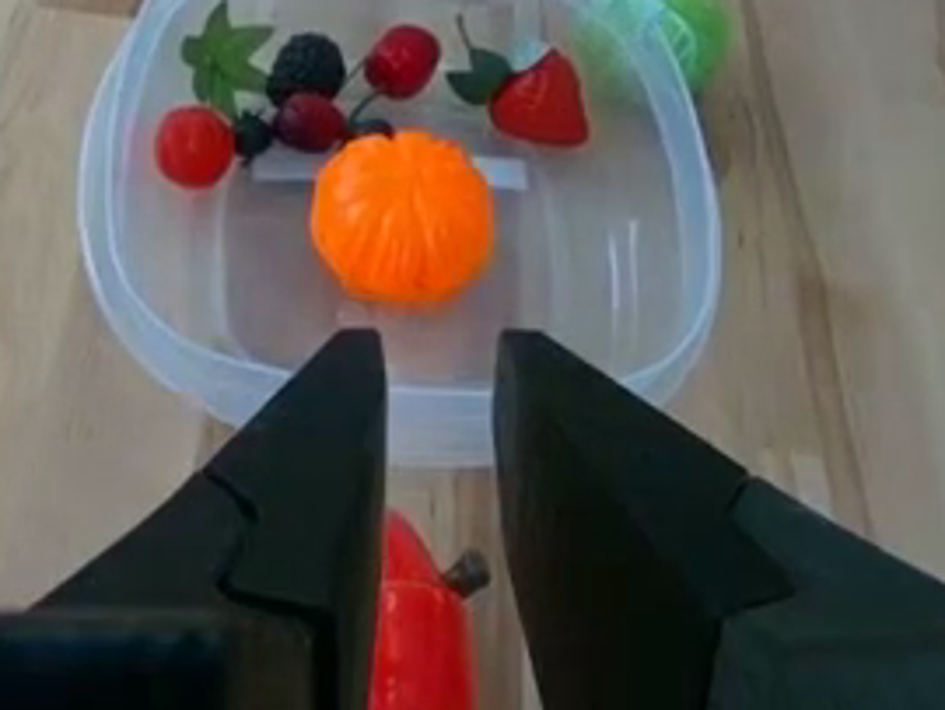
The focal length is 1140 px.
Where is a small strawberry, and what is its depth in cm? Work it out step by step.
Pixel: (530, 99)
Endpoints: (456, 71), (584, 108)
Size in pixels = √((584 - 456)² + (108 - 71)²) = 133 px
Real size ≈ 4.2 cm
Depth = focal length · real size / size in pixels = 1140 · 4.2 / 133 = 36.0 cm
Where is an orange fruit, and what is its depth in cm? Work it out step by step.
Pixel: (404, 201)
Endpoints: (313, 218), (491, 218)
Size in pixels = 491 - 313 = 178 px
Real size ≈ 5.0 cm
Depth = focal length · real size / size in pixels = 1140 · 5.0 / 178 = 32.0 cm
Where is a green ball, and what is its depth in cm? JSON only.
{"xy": [652, 1], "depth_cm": 37.2}
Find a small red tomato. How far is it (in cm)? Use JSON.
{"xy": [194, 148], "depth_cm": 34.3}
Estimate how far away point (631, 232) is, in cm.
36.3
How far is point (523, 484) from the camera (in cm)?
9.3
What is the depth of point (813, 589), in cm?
6.0
